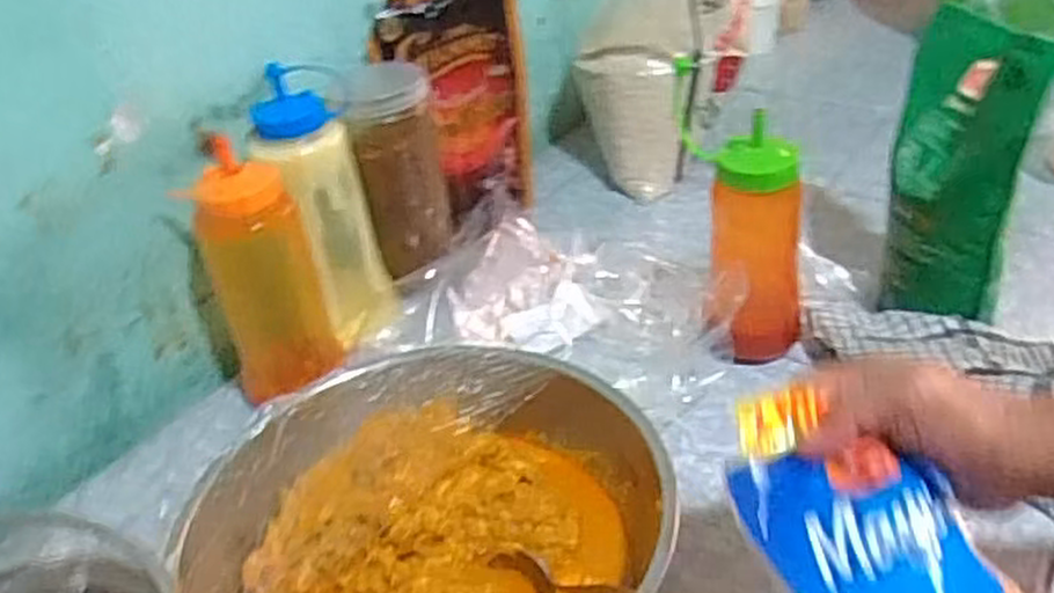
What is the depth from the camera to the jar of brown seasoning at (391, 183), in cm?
83.4
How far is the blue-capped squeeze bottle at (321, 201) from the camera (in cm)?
76.9
